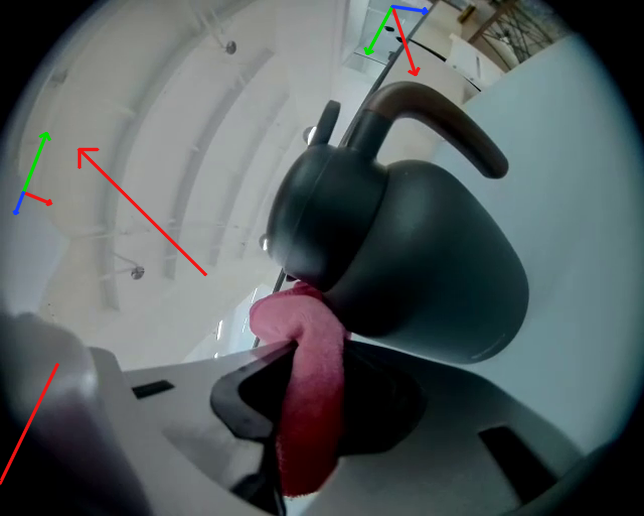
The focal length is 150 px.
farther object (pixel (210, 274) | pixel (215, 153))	pixel (210, 274)
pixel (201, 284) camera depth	3.3 m
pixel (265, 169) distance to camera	4.1 m
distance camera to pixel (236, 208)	3.8 m
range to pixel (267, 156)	3.8 m
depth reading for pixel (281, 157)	4.5 m
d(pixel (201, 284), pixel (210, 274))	0.5 m
